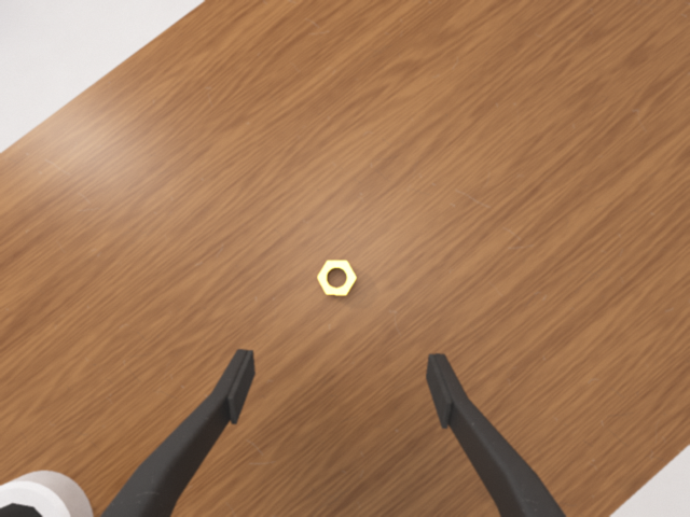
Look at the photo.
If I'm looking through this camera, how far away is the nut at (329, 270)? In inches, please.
about 10.5 inches

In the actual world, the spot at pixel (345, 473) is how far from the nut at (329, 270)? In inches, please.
about 5.9 inches

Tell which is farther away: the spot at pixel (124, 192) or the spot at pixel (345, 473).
the spot at pixel (124, 192)

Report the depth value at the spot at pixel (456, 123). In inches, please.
about 11.4 inches

